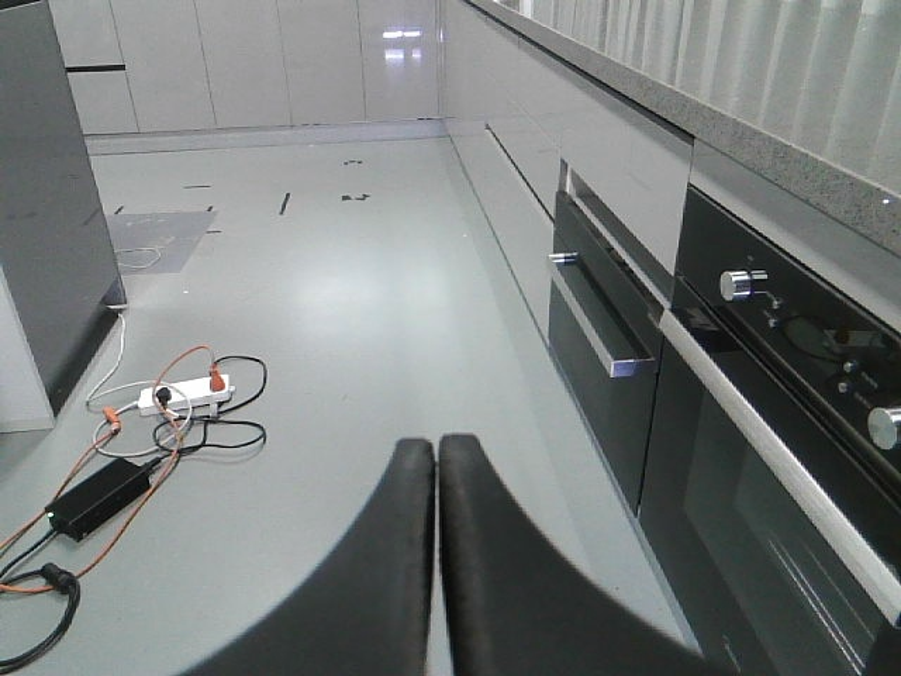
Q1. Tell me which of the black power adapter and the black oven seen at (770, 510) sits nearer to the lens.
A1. black oven

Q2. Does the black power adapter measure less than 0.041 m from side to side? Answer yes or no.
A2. no

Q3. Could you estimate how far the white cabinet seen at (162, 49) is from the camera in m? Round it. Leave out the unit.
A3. 3.52

